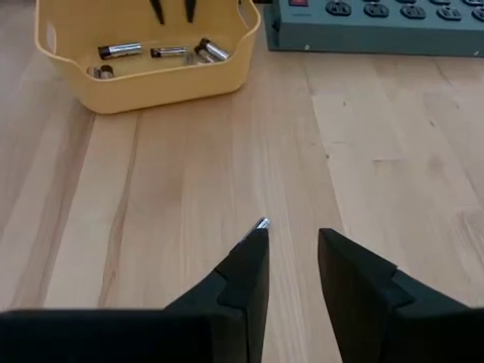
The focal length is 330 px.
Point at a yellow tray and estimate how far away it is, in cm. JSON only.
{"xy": [82, 25], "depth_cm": 35.9}
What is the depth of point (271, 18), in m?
0.447
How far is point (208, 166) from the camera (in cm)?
31.4
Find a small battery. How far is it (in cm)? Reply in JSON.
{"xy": [124, 49], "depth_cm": 38.7}
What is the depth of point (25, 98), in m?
0.346
